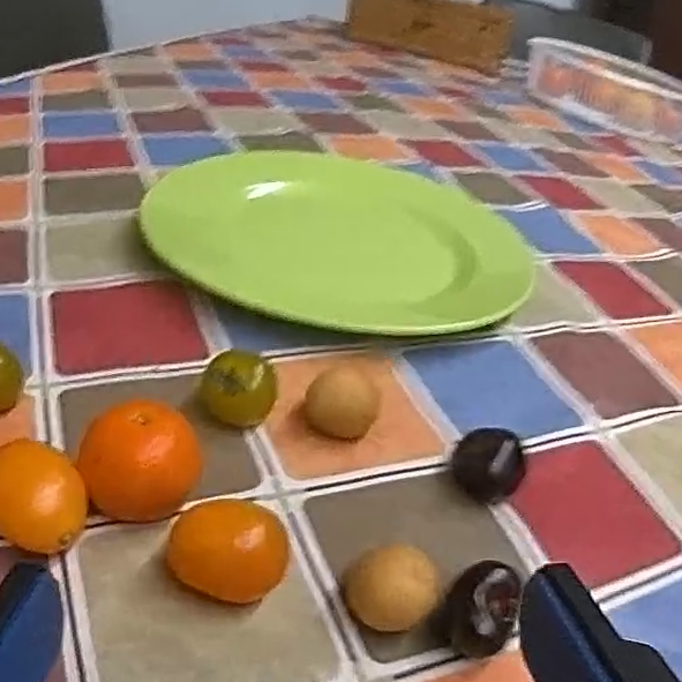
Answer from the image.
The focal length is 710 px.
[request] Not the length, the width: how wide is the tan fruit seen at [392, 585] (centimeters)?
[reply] 2.7
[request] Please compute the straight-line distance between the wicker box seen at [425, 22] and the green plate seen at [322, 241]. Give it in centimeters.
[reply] 75.5
